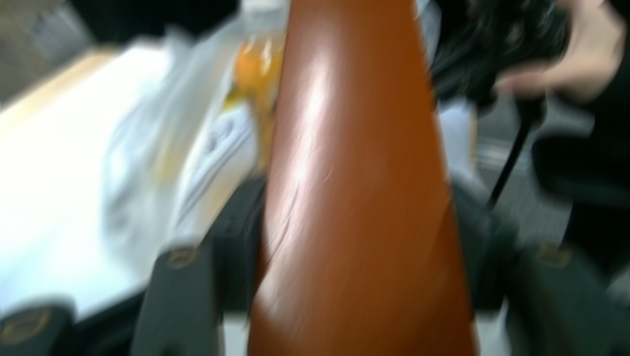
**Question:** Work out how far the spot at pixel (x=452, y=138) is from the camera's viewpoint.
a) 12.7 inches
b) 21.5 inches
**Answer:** a)

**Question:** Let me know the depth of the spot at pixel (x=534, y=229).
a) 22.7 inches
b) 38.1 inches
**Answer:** b)

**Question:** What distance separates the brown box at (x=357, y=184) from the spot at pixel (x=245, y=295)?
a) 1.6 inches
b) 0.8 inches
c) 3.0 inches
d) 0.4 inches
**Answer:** a)

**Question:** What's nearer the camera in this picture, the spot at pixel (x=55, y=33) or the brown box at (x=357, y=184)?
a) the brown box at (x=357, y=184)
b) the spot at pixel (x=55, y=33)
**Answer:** a)

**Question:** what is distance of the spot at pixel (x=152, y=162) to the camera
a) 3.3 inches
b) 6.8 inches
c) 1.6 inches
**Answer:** b)

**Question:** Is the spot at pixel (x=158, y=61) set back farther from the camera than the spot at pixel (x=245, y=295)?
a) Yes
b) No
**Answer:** a)

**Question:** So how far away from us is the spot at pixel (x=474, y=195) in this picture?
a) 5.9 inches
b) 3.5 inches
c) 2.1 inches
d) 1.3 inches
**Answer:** b)

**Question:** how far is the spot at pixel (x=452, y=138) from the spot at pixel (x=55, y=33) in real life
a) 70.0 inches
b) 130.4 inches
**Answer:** a)

